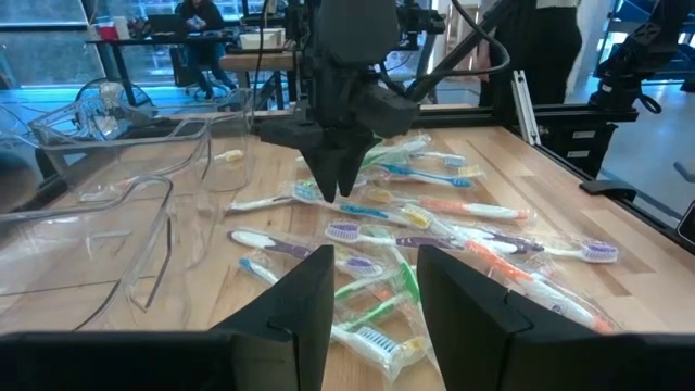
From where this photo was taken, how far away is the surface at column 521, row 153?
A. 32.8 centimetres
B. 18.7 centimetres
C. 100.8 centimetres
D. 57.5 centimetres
D
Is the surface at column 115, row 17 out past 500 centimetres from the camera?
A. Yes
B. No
B
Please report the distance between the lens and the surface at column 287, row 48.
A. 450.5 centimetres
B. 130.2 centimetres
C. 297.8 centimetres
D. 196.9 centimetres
D
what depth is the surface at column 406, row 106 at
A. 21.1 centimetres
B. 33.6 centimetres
B
